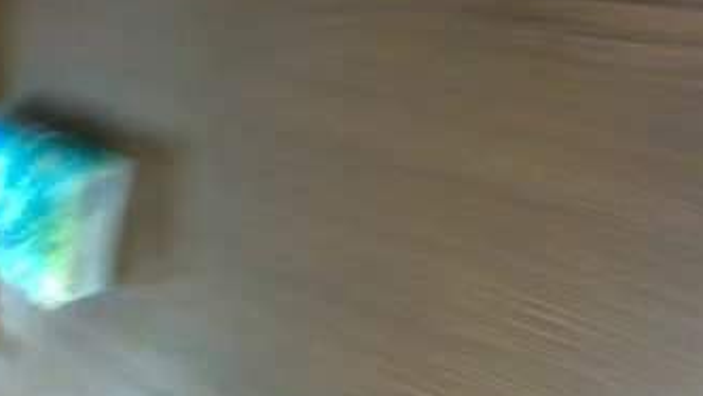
Query: Farther one, pixel (250,272) or pixel (505,284)?
Result: Pixel (250,272)
Query: Farther one, pixel (301,263) or pixel (668,90)?
Result: Pixel (301,263)
Query: Farther one, pixel (657,238) or pixel (193,126)?
Result: Pixel (193,126)
Query: Quick one: depth of pixel (231,195)? Give it in centimetres.
Result: Roughly 22.2 cm
Query: How far are pixel (250,272) and pixel (301,263) from each other? Give it in centimetres.
Result: Roughly 2.0 cm
Query: what is distance between pixel (657,238) and pixel (231,195)
Give it in centimetres.
Result: Roughly 12.0 cm
